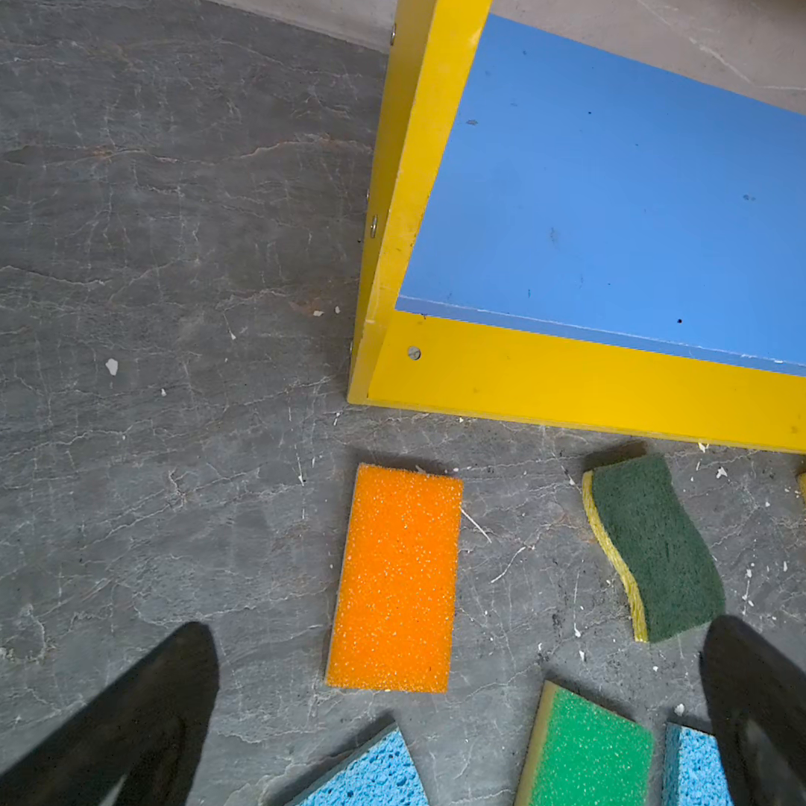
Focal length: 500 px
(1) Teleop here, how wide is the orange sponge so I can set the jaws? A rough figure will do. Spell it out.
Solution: Seven centimetres.
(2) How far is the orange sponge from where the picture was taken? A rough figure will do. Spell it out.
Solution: Thirty centimetres.
